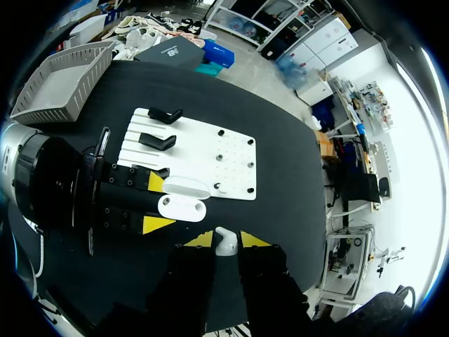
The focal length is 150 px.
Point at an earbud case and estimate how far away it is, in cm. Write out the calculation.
Position in the image: (181, 206)
Opposite edges: (165, 194), (204, 204)
Span in the image = √((204 - 165)² + (204 - 194)²) = 40 px
Real span ≈ 4.1 cm
Depth = focal length · real span / span in the image = 150 · 4.1 / 40 = 15.4 cm
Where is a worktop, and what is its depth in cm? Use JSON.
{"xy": [280, 189], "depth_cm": 39.1}
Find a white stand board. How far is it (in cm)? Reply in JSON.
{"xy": [231, 158], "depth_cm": 32.8}
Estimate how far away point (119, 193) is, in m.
0.213
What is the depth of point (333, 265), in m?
1.578
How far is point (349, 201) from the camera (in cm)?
204.0
